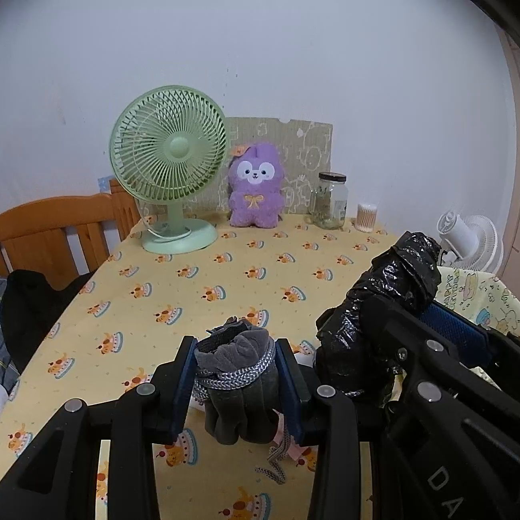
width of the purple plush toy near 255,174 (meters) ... 0.126
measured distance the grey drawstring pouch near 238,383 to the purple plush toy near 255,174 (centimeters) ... 55.9
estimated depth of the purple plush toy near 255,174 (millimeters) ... 562
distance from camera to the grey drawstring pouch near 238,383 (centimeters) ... 9.3
